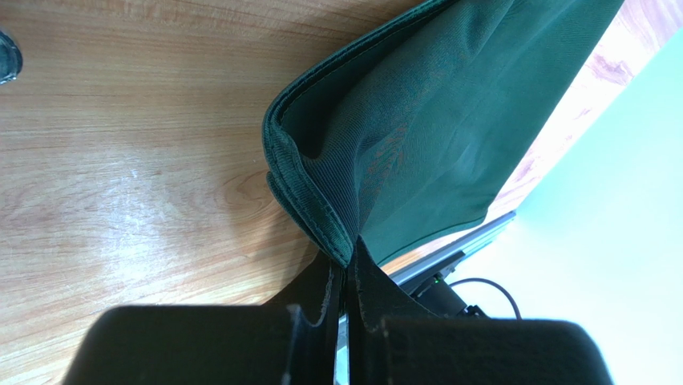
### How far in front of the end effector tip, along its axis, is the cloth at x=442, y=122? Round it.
0.08 m.

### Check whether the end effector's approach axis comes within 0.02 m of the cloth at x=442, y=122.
No.

